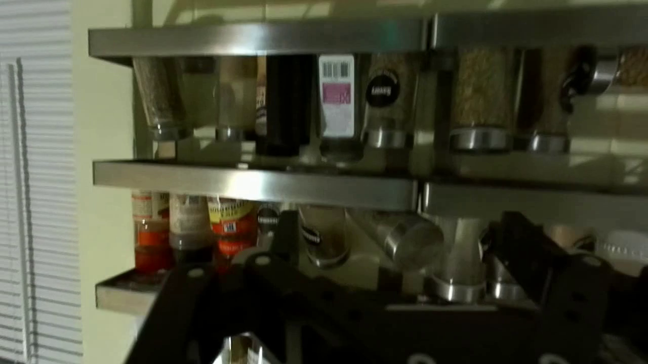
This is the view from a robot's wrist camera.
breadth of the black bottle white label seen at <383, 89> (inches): 1.0
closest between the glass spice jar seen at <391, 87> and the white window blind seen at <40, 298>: glass spice jar
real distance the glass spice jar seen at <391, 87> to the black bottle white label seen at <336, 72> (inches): 2.0
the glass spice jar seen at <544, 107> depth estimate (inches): 11.2
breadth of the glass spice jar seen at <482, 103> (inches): 1.6
